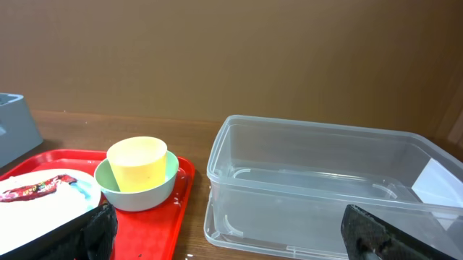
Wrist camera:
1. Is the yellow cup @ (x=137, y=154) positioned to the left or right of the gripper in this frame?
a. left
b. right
a.
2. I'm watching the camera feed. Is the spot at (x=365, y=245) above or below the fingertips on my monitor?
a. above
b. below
b.
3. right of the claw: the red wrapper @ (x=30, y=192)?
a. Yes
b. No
b.
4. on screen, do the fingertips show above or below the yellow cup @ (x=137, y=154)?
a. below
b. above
a.
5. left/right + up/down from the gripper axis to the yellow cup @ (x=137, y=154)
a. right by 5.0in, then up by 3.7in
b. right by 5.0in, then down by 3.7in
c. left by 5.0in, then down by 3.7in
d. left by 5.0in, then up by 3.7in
c.
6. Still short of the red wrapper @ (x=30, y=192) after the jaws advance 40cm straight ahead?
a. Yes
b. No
b.
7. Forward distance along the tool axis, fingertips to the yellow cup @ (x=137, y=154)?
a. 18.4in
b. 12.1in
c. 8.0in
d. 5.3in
c.
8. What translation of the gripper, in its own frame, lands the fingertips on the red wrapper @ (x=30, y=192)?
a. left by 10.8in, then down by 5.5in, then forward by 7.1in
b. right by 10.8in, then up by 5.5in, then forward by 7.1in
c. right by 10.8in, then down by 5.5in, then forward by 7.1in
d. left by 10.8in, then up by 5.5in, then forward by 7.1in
a.
